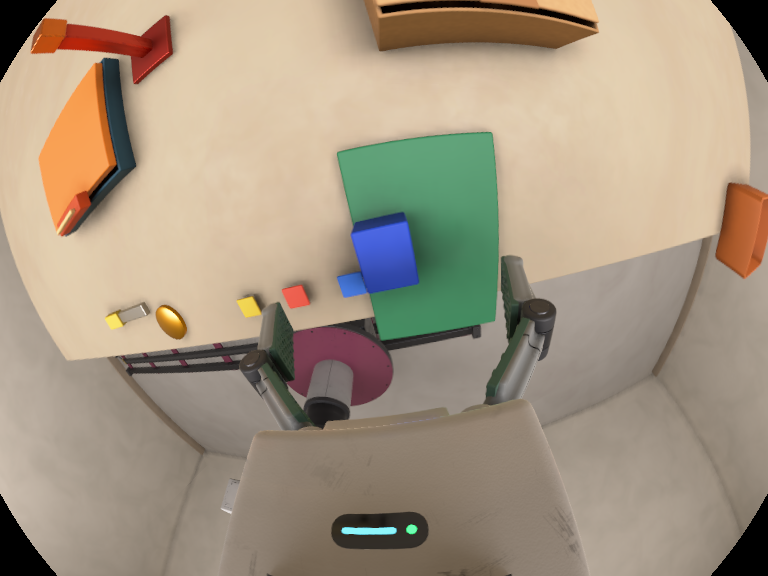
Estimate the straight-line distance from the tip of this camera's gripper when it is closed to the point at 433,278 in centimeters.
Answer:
7.9

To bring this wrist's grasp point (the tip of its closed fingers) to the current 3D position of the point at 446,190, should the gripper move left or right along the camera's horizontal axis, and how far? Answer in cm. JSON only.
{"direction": "right", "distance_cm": 4.4}

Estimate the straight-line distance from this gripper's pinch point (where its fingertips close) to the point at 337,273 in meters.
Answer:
0.088

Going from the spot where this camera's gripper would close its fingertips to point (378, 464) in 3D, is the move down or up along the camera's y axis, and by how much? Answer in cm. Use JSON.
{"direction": "down", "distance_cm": 3.4}

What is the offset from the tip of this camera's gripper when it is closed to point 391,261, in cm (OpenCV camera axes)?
(0.1, -2.3, 2.7)

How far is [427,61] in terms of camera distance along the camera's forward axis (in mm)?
142

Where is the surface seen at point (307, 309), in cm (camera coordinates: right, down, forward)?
(-7.5, 2.1, 25.1)

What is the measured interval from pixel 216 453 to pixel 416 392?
8.453 ft

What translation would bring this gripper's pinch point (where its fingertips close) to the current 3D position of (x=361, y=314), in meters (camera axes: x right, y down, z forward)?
(-0.026, 0.021, 0.096)

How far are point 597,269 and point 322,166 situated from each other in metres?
1.444

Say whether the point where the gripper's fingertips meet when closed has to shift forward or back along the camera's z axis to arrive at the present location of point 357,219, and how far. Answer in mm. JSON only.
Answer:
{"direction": "forward", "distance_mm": 41}

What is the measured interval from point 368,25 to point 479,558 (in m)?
0.265

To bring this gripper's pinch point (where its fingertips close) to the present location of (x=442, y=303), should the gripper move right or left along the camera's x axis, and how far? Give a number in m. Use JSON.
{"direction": "right", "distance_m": 0.050}

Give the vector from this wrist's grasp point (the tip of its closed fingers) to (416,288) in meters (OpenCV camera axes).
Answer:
(0.025, -0.004, 0.072)

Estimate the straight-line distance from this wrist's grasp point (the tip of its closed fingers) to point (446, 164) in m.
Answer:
0.108

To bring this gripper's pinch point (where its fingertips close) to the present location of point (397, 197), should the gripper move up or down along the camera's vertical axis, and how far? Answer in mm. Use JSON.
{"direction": "up", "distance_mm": 73}

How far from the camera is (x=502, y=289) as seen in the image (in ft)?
0.480

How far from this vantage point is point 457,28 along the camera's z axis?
0.106 metres

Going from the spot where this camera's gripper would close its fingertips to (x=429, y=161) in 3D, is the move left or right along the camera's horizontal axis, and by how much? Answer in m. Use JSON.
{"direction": "right", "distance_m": 0.030}

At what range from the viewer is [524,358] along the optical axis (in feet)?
0.281
